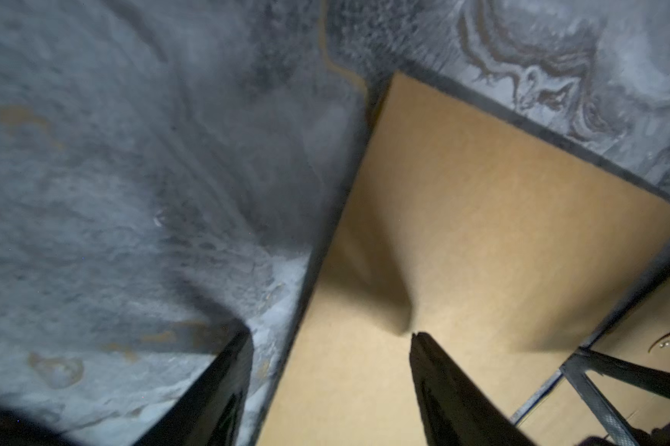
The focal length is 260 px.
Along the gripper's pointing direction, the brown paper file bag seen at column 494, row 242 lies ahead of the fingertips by 2.2 centimetres.
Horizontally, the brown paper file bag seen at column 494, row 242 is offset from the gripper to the right.
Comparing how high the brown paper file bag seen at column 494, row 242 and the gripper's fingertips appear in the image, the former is higher.
